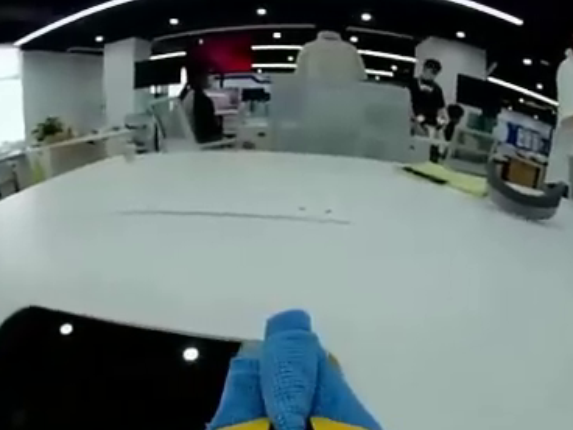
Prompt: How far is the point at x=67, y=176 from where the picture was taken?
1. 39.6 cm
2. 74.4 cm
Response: 2.

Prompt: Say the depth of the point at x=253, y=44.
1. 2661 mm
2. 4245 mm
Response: 1.

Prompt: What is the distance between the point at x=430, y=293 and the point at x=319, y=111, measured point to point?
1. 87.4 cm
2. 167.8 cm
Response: 1.

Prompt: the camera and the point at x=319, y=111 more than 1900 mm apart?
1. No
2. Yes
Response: 1.

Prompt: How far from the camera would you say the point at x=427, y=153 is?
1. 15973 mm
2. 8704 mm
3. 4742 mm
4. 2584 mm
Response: 4.

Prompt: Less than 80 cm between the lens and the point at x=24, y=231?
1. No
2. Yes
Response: 2.

